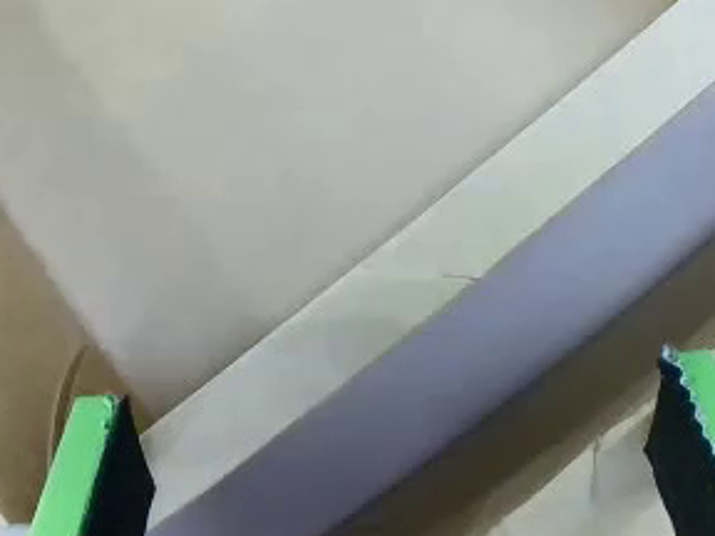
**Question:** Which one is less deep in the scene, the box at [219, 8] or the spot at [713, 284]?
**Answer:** It's the spot at [713, 284].

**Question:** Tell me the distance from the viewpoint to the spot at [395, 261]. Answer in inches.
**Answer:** Looks like 5.7 inches.

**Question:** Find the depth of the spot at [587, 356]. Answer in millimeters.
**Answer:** Roughly 221 millimeters.

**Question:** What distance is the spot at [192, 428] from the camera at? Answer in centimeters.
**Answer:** The camera is 15.1 centimeters from the spot at [192, 428].

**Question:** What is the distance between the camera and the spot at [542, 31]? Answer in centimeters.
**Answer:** 23.4 centimeters.

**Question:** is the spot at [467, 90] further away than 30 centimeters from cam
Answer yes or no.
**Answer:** No

